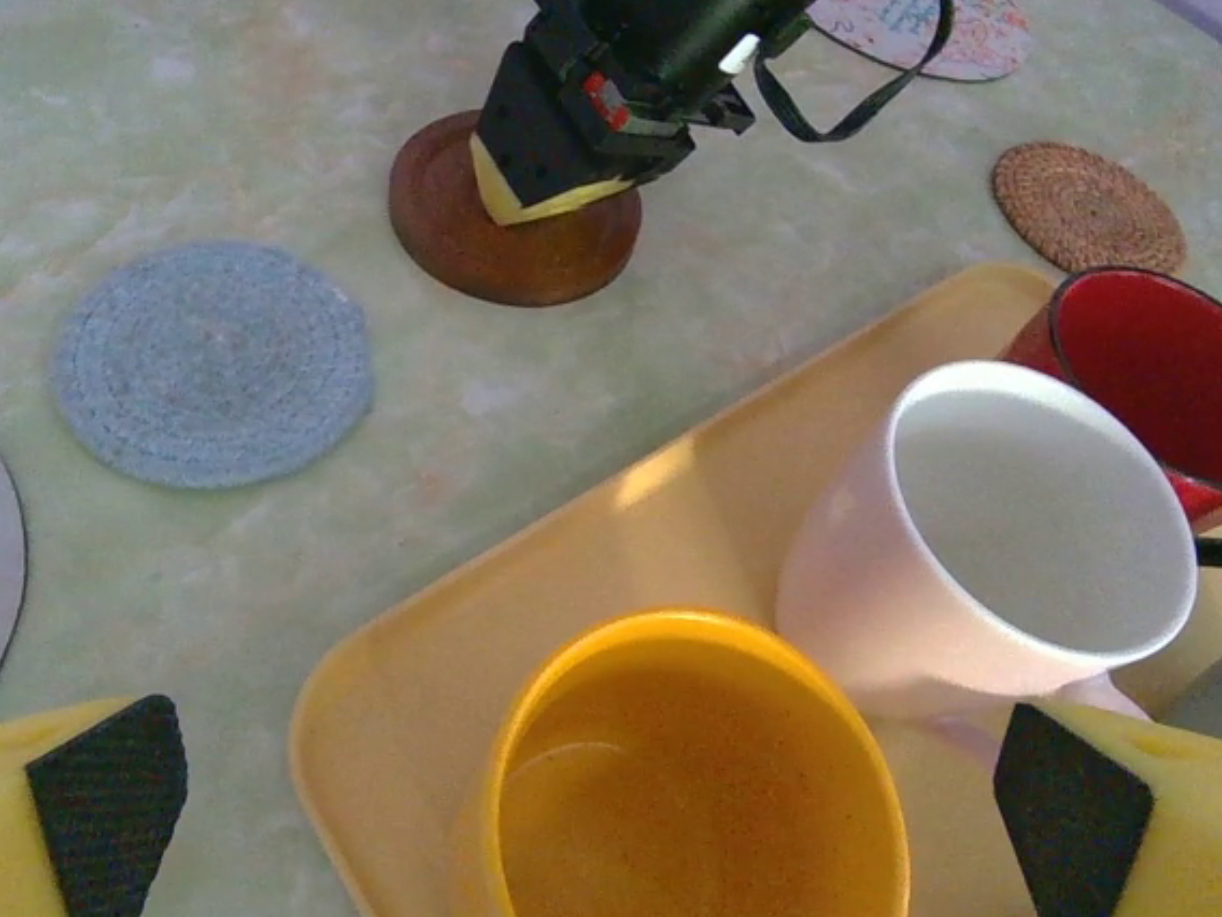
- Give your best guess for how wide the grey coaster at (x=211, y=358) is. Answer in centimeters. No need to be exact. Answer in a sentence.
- The real width of the grey coaster at (x=211, y=358) is roughly 11 cm.
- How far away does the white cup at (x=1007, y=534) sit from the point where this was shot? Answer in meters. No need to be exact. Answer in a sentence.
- The range from the camera to the white cup at (x=1007, y=534) is 0.25 m.
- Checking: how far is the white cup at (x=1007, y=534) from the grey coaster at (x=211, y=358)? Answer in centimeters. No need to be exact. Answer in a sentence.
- The actual distance between the white cup at (x=1007, y=534) and the grey coaster at (x=211, y=358) is close to 27 cm.
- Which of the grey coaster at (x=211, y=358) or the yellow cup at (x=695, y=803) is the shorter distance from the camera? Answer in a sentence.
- The nearer to the camera, of the grey coaster at (x=211, y=358) and the yellow cup at (x=695, y=803), is the yellow cup.
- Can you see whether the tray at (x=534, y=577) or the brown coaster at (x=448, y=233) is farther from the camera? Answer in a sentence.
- Ranking the tray at (x=534, y=577) and the brown coaster at (x=448, y=233) by depth, the farther comes out as the brown coaster.
